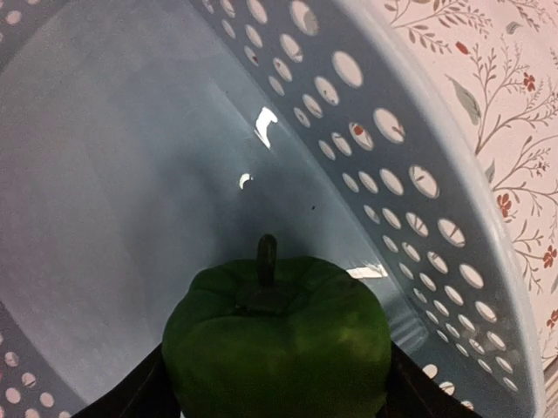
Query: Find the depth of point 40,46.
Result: The estimated depth of point 40,46 from the camera is 10.9 centimeters.
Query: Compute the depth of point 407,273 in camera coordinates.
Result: The distance from the camera to point 407,273 is 11.0 centimeters.
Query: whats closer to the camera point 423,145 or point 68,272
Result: Comparing point 423,145 with point 68,272, the nearer to the camera is point 423,145.
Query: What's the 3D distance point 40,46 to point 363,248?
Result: The distance of point 40,46 from point 363,248 is about 19.8 centimeters.
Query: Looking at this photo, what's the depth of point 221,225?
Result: The distance from the camera to point 221,225 is 12.6 centimeters.
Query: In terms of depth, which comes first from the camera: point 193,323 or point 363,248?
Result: Between point 193,323 and point 363,248, the one closer to the camera is point 193,323.
